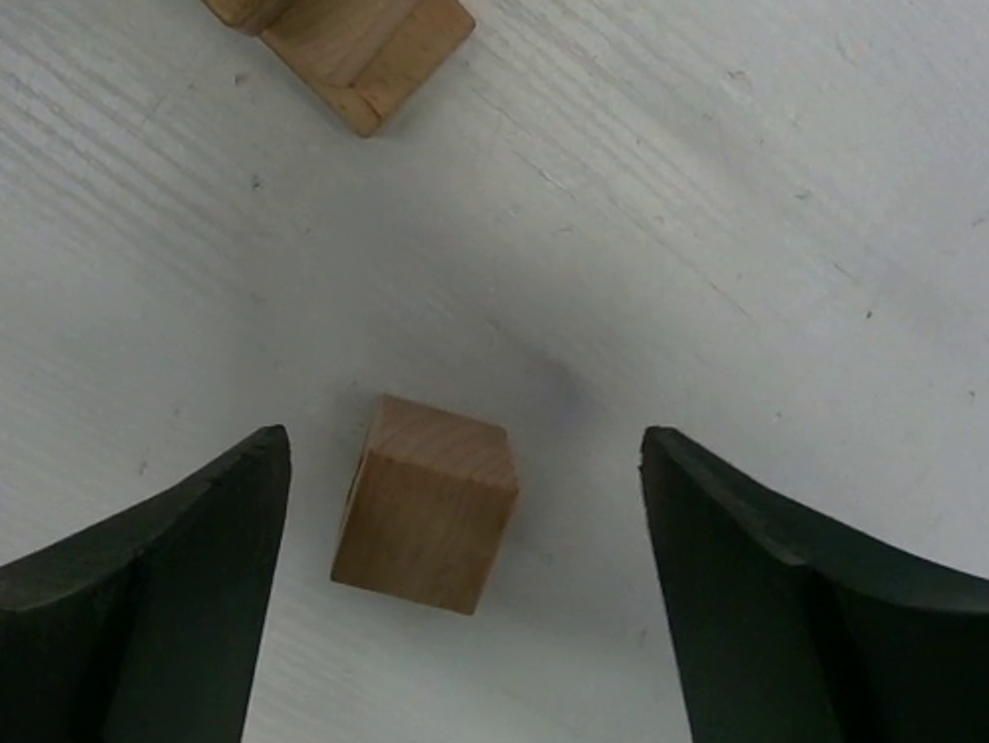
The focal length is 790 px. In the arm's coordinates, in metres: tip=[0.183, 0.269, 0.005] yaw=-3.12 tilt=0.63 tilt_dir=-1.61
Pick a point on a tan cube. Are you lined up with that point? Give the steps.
Tan cube: pixel (436, 487)
Where the gripper would land, going straight down: (466, 391)
Error right in the picture ~ -0.006 m
Error up in the picture ~ -0.009 m
Picture right, in the arm's axes = (cos(yaw), sin(yaw)) = (cos(-3.12), sin(-3.12)) = (-1.000, -0.022)
Picture up, in the arm's axes = (-sin(yaw), cos(yaw)) = (0.022, -1.000)
Move = error right * picture right + error up * picture up = -0.006 * (-1.000, -0.022) + (-0.009) * (0.022, -1.000) = (0.006, 0.009) m
Goal = tip + move = (0.183, 0.269) + (0.006, 0.009) = (0.189, 0.278) m
Length of the move = sqrt(0.006**2 + 0.009**2) = 0.011 m
Lined up (within 0.02 m)? 0.011 < 0.02, so yes
